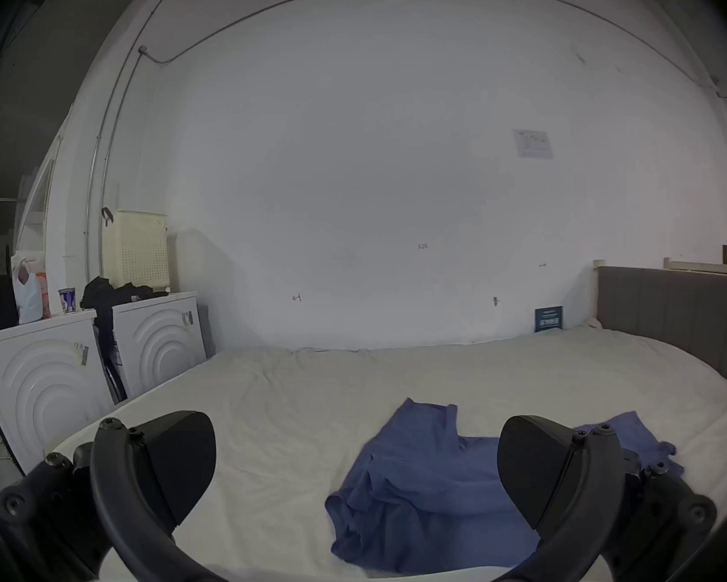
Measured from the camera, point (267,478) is 37.8 cm away.
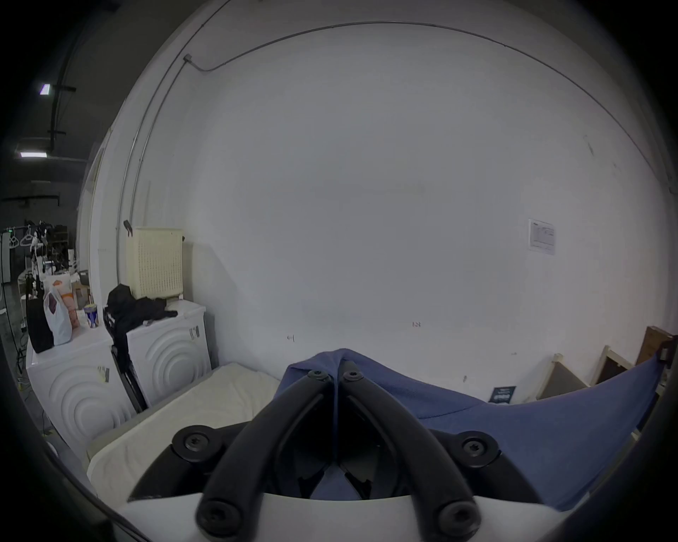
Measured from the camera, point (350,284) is 96.1 cm away.
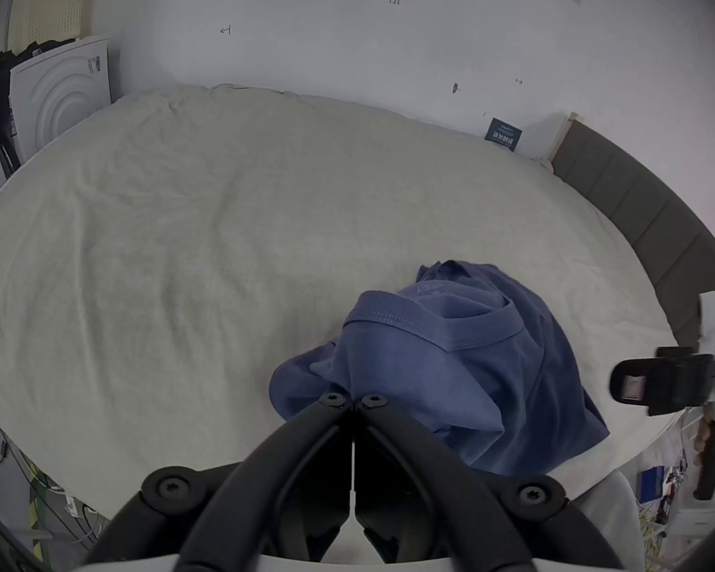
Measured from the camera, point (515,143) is 99.8 cm away.
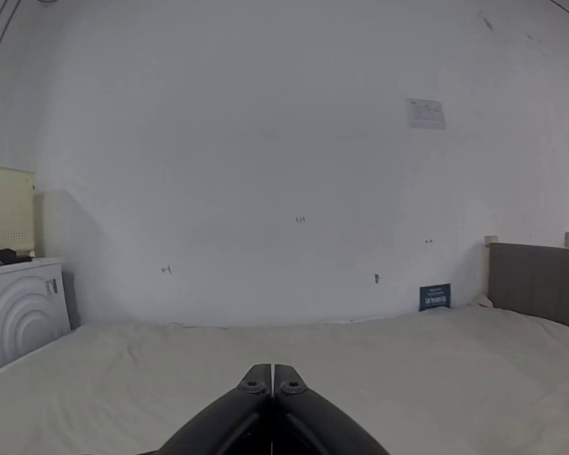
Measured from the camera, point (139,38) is 124.6 cm away.
